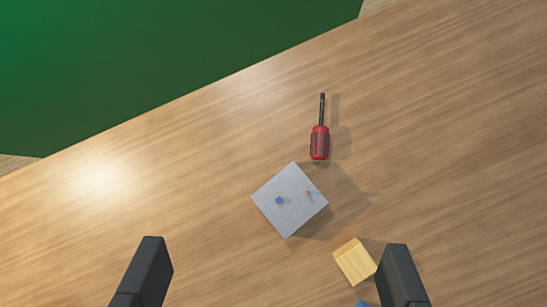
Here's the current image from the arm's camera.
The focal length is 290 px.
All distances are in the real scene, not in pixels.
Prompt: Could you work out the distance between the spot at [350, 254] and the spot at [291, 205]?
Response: 9.5 cm

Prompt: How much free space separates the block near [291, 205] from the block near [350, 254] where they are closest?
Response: 5.9 cm

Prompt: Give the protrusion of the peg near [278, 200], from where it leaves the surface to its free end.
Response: 0.8 cm

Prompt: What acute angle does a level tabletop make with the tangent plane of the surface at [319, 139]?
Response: 8 degrees

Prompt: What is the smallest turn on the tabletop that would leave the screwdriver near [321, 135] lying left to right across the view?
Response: 86 degrees

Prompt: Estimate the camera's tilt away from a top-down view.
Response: 8 degrees

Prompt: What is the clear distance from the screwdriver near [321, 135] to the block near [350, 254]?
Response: 11.4 cm

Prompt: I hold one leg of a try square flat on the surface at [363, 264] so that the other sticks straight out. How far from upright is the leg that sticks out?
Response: 0 degrees

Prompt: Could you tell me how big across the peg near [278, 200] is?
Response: 0.9 cm

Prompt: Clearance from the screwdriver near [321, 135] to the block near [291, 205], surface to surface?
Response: 2.2 cm

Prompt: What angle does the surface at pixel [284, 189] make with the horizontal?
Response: 0 degrees

